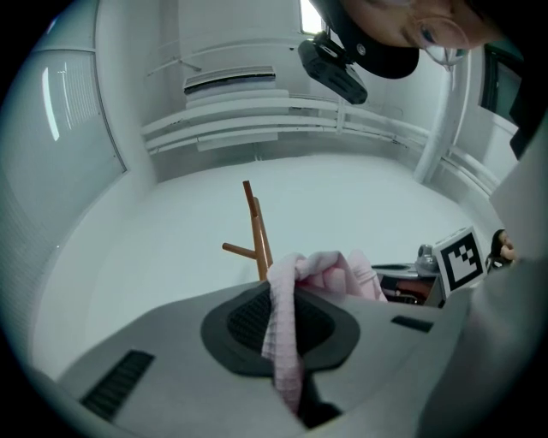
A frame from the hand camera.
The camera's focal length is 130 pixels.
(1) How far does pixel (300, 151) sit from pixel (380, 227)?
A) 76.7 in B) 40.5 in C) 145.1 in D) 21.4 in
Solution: B
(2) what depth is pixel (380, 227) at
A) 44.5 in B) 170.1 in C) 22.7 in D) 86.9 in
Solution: C
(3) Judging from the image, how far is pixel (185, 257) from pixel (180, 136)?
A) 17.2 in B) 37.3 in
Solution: B
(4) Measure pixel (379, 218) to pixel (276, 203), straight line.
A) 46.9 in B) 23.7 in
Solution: B
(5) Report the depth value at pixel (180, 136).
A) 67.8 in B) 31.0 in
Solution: B
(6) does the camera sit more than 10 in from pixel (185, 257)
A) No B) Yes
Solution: B
